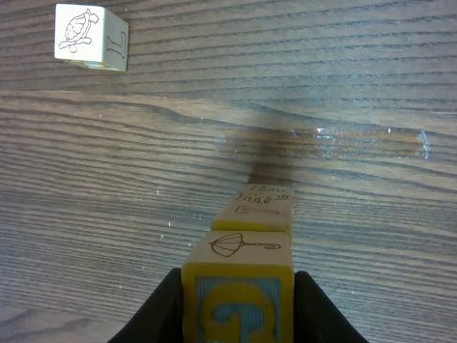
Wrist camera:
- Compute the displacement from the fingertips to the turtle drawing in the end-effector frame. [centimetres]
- 9.7 cm left, 7.4 cm up, 12.3 cm forward.
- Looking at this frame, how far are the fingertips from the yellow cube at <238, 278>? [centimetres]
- 1.6 cm.
